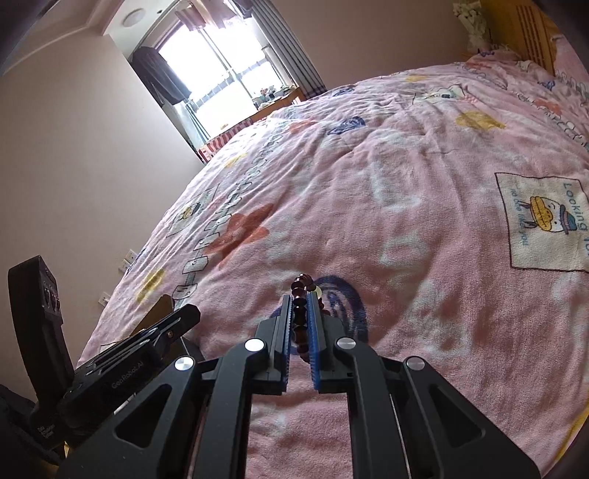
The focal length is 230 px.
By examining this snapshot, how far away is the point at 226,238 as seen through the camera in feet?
1.457

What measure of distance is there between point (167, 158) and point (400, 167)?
197.5 cm

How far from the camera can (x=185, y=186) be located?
1839mm

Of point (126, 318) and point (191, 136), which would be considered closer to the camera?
point (126, 318)

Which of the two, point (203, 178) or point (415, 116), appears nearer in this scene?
point (415, 116)

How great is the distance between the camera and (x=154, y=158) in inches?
60.96

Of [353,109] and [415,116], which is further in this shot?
[353,109]

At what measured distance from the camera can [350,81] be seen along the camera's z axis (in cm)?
140.6

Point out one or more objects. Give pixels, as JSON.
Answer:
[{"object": "dark red bead bracelet", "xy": [300, 306]}]

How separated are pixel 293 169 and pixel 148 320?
1.511ft

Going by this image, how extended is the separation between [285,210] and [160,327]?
1.019 ft

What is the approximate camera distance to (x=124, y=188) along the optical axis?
1318 millimetres

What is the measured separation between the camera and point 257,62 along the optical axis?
192.8cm

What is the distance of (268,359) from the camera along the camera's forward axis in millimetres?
76

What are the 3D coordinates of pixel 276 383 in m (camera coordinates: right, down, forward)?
(-0.007, 0.047, 0.066)

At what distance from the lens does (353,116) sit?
1.987 feet

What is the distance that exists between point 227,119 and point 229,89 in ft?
1.363

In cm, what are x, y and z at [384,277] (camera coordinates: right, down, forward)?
(9.6, 3.8, 23.5)
